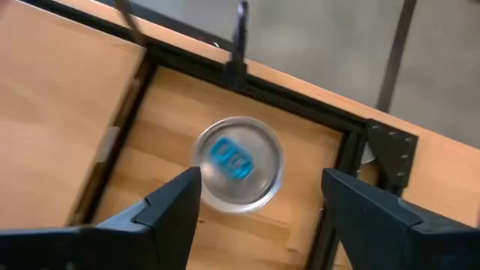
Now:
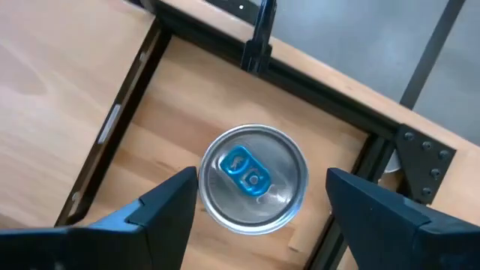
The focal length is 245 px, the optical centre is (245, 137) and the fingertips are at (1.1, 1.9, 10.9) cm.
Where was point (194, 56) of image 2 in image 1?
[180, 81]
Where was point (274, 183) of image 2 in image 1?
[256, 166]
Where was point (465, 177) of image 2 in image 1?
[431, 160]
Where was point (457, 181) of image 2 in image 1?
[426, 164]
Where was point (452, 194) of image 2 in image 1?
[423, 176]
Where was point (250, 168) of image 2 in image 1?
[236, 154]
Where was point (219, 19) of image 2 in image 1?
[200, 47]
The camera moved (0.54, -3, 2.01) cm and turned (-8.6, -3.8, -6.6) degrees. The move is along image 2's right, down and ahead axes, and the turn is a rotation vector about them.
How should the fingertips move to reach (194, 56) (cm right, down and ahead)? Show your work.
In image 1: (180, 81)
Lens distortion: small
Without the rotation = (180, 81) rotated by (8.6, 3.8, 6.6) degrees = (204, 35)
Disparity in y = 35 − 56 = -21 px
Pixels from centre = 35 − 137 = -102 px
Depth = (focal length × move down − pixels from centre × move ahead) / disparity = (245 × (-3) − (-102) × 2.01) / (-21) = (-735 − (-205.02)) / (-21) = -529.98 / (-21) = 25.2 cm
Right of the camera = (x − centre x) × depth / focal length = (194 − 245) × 25.2 / 245 = -5.2 cm
Down from the camera = (y − centre y) × depth / focal length = (56 − 137) × 25.2 / 245 = -8.3 cm
From the fingertips = (right, down, depth) − fingertips = (-5.2, -8.3, 25.2) − (1.1, 1.9, 10.9) = (-6.3, -10.2, 14.3) cm
Is that point where the fingertips would close? no
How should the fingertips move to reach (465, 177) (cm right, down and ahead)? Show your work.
In image 1: (431, 160)
Lens distortion: small
Without the rotation = (431, 160) rotated by (8.6, 3.8, 6.6) degrees = (454, 147)
Disparity in y = 147 − 177 = -30 px
Pixels from centre = 147 − 137 = 10 px
Depth = (focal length × move down − pixels from centre × move ahead) / disparity = (245 × (-3) − 10 × 2.01) / (-30) = (-735 − 20.1) / (-30) = -755.1 / (-30) = 25.2 cm
Right of the camera ≈ 22.9 cm
Down from the camera ≈ 4.2 cm
From the fingertips = (right, down, depth) − fingertips = (22.9, 4.2, 25.2) − (1.1, 1.9, 10.9) = (21.8, 2.3, 14.3) cm
Is that point where the fingertips would close? no
